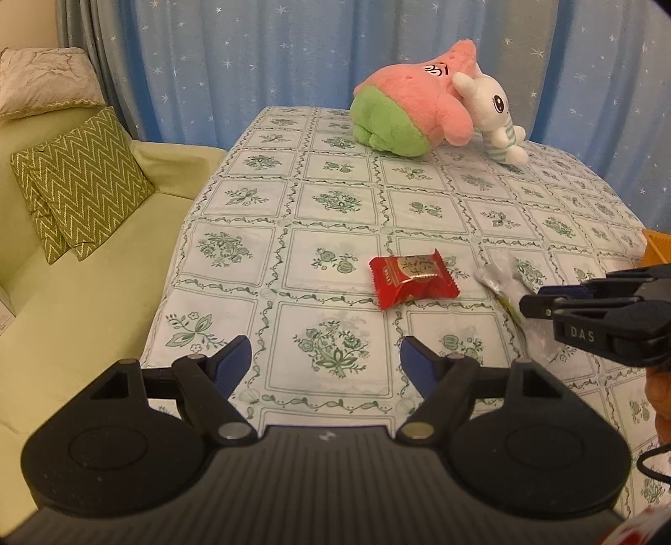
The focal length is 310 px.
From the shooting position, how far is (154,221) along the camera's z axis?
0.850 m

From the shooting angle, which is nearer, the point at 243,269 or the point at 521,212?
the point at 243,269

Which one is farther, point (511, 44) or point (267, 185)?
point (511, 44)

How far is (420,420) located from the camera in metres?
0.064

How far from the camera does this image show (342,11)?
0.597 meters

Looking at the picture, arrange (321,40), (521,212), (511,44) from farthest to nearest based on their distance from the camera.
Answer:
1. (321,40)
2. (511,44)
3. (521,212)

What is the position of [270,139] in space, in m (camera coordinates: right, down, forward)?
(-0.089, -0.197, 0.459)

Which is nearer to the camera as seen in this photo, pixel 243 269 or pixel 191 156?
pixel 243 269

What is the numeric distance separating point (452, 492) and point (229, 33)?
0.989m

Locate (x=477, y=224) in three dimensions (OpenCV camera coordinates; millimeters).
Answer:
(172, -48, 330)

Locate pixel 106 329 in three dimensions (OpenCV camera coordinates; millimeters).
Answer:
(-509, 148, 583)

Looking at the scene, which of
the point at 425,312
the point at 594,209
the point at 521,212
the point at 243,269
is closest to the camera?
the point at 425,312

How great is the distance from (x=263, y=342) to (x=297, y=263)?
83 mm

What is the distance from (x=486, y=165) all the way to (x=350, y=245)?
1.058 ft

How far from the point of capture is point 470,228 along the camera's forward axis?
1.057ft

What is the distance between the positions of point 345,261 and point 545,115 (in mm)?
769

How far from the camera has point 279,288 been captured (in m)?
0.254

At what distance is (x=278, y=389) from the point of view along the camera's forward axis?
19.3 centimetres

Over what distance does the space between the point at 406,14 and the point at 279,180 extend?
570 mm

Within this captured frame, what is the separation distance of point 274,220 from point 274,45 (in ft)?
2.155

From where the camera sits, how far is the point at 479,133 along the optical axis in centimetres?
57.0

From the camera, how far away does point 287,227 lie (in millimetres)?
306

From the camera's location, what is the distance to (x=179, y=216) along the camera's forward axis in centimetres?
87.3
